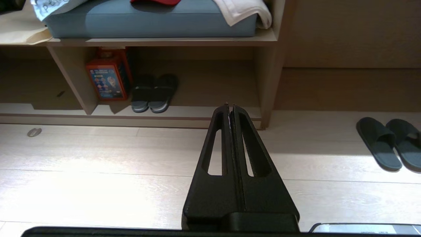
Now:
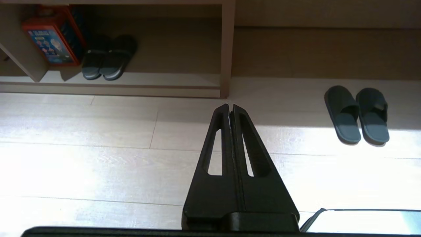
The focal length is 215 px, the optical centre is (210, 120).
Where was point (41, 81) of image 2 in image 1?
[93, 113]
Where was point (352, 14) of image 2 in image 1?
[366, 57]
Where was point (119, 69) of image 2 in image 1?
[165, 103]
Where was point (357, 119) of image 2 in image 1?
[393, 147]
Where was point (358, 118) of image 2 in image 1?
[393, 147]
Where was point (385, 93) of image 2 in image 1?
[414, 123]
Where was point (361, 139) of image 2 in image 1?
[402, 166]
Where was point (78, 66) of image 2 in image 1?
[127, 101]
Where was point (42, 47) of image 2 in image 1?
[98, 84]
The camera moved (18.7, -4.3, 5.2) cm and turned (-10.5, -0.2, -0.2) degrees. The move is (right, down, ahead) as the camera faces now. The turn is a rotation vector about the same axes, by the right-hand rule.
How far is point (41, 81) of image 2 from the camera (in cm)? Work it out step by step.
In image 1: (93, 113)
Lens distortion: small
With the camera's turn undone = (93, 113) rotated by (10.5, 0.2, 0.2) degrees = (91, 72)
Parallax in x = 91 - 41 = 50 px
Pixels from centre = 91 - 210 = -119 px
Depth = (focal length · move right - pixels from centre · move ahead) / parallax = (215 · 18.7 - (-119) · 5.2) / 50 = (4020.5 - (-618.8)) / 50 = 4639.3 / 50 = 92.8 cm
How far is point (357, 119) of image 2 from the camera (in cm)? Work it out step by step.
In image 1: (393, 147)
Lens distortion: small
With the camera's turn undone = (393, 147) rotated by (10.5, 0.2, 0.2) degrees = (393, 108)
Parallax in x = 393 - 357 = 36 px
Pixels from centre = 393 - 210 = 183 px
Depth = (focal length · move right - pixels from centre · move ahead) / parallax = (215 · 18.7 - 183 · 5.2) / 36 = (4020.5 - 951.6) / 36 = 3068.9 / 36 = 85.2 cm
